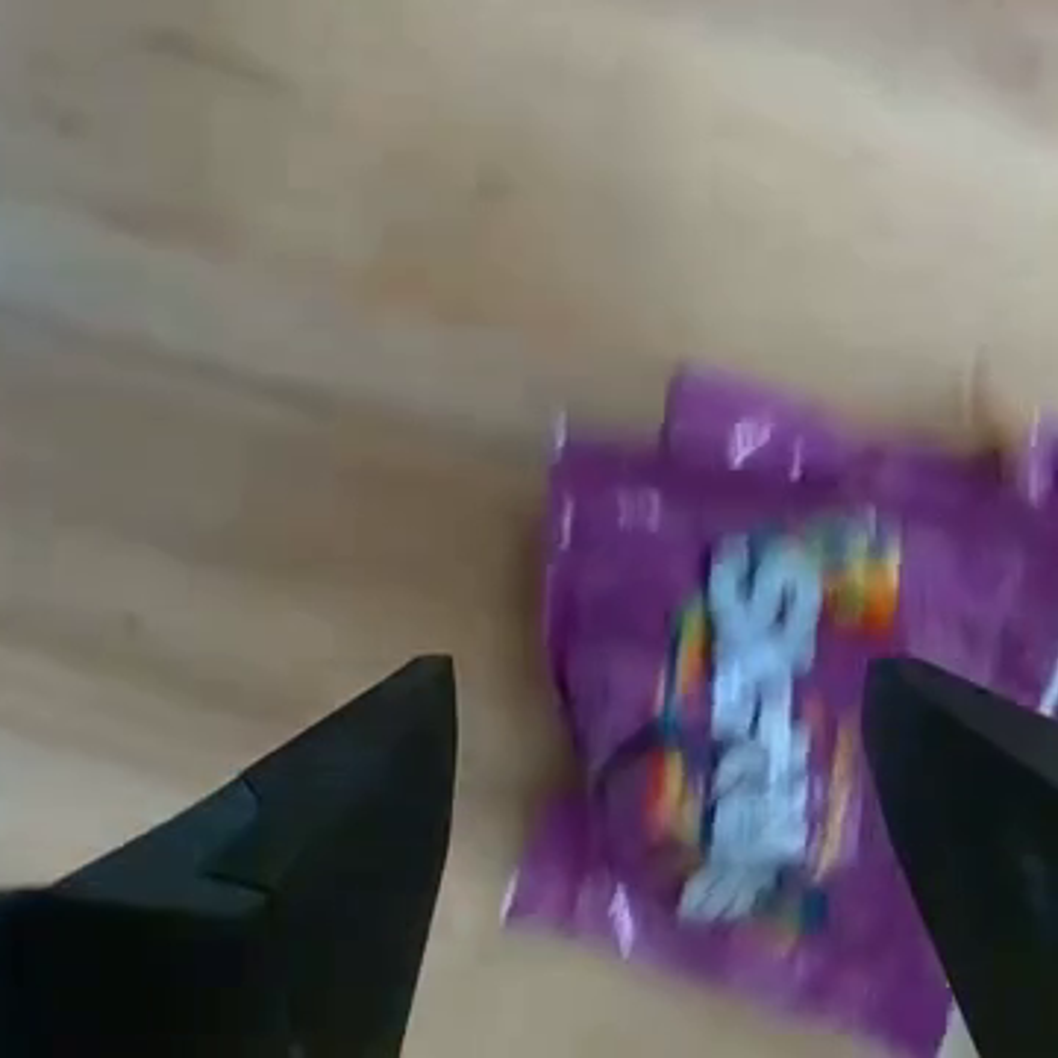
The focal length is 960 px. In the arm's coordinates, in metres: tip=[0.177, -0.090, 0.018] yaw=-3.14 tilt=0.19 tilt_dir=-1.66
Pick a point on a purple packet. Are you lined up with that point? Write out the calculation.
Purple packet: at (824, 706)
Spot straight below the gripper: (667, 652)
Offset right in the image ≈ 0.021 m
Offset up in the image ≈ -0.007 m
Image right, in the arm's axes = (cos(yaw), sin(yaw)) = (cos(-3.14), sin(-3.14)) = (-1.000, -0.002)
Image up, in the arm's axes = (-sin(yaw), cos(yaw)) = (0.002, -1.000)
Move = offset right · image right + offset up · image up = 0.021 · (-1.000, -0.002) + (-0.007) · (0.002, -1.000) = (-0.021, 0.007) m
Goal = tip + move = (0.177, -0.090) + (-0.021, 0.007) = (0.156, -0.083) m
Length of the move = √((-0.021)² + 0.007²) = 0.022 m
Lined up (within 0.02 m)? 0.022 ≥ 0.02, so no
